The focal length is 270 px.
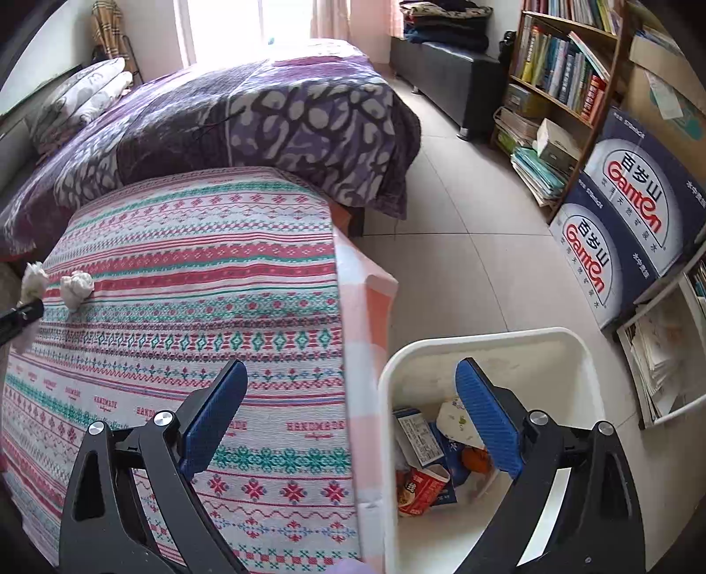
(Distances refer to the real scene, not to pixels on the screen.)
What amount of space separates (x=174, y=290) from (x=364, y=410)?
0.209 m

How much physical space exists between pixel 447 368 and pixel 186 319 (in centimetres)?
24.2

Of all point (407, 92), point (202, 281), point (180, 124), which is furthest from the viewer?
point (407, 92)

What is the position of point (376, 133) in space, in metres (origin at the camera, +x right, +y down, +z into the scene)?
(0.036, -0.242, 0.374)

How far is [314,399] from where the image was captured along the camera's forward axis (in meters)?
0.180

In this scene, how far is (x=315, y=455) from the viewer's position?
0.158 m

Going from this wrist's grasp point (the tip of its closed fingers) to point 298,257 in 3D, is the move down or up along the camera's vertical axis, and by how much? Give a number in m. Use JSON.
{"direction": "up", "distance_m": 0.067}

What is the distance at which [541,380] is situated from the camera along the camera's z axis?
0.825ft

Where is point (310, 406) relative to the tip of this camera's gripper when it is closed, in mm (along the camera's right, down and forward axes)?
(-31, 46, 48)

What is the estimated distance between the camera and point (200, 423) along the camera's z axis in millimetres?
68

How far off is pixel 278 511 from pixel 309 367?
4.40 inches

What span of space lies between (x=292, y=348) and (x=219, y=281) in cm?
9.8

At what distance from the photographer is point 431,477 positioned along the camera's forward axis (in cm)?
29.4

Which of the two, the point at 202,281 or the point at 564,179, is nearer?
the point at 202,281

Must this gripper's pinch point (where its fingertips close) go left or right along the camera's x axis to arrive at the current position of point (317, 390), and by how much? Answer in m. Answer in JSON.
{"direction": "left", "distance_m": 0.026}

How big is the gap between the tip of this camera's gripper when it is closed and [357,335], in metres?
0.081

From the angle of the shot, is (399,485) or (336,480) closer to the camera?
(336,480)

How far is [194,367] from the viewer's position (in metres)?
0.189

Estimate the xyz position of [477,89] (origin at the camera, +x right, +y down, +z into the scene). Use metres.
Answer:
(0.472, -0.755, 0.745)

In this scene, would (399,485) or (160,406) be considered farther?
(399,485)

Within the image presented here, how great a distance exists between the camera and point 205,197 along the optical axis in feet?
1.007

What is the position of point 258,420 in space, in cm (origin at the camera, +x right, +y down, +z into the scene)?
(-6.8, 9.4, 17.0)

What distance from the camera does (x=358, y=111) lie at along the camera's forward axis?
1.163 ft

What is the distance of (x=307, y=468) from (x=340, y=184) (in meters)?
0.384

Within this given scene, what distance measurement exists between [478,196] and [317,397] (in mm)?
788

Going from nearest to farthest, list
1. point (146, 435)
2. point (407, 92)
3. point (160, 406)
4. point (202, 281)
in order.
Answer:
point (146, 435) → point (160, 406) → point (202, 281) → point (407, 92)

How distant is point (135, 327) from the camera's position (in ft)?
0.670
